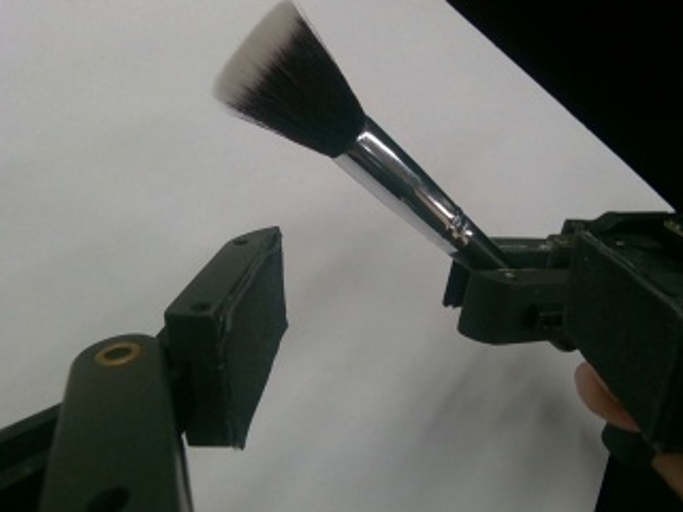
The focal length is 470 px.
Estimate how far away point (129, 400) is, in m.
0.060
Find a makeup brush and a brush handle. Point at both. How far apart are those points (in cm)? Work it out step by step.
Makeup brush: at (284, 88), depth ≈ 9.7 cm
Brush handle: at (374, 161), depth ≈ 11.4 cm
Offset in the image plane ≈ 2.2 cm
Depth offset = 11.4 − 9.7 = 1.7 cm
Total distance = √(offset in the image plane² + depth offset²) = √(2.2² + 1.7²) = 2.8 cm
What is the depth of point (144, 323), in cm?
18.9
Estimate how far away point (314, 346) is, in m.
0.218
